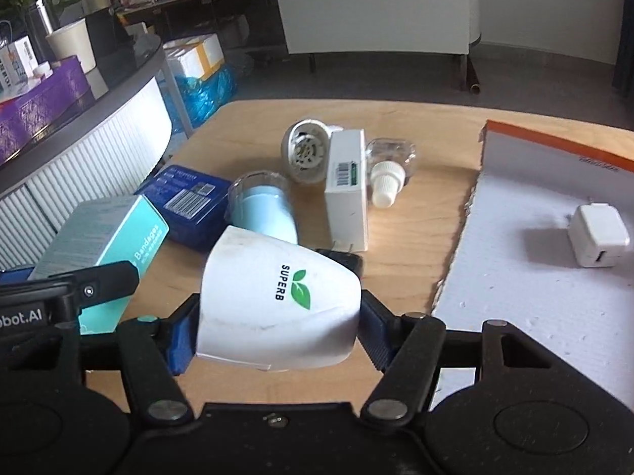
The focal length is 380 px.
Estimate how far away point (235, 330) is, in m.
0.11
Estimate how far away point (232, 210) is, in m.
0.27
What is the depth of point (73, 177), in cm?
54.2
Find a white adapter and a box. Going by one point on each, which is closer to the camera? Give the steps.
White adapter: at (596, 231), depth ≈ 18.7 cm
Box: at (346, 176), depth ≈ 24.1 cm
Compare the depths: 18.7 < 24.1
Closer to the camera: white adapter
